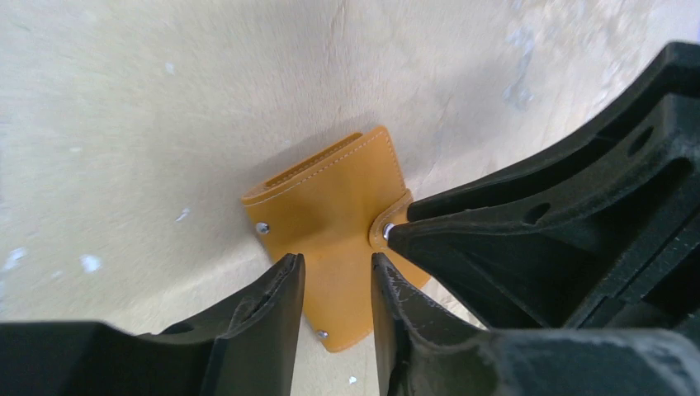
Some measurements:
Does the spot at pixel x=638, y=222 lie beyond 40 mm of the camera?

yes

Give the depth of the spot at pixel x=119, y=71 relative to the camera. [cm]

about 12.7 cm

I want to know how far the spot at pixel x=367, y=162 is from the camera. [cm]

about 17.5 cm

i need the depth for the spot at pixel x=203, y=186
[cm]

about 15.2 cm

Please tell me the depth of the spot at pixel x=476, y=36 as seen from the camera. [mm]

about 221 mm

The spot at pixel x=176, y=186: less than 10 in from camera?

yes

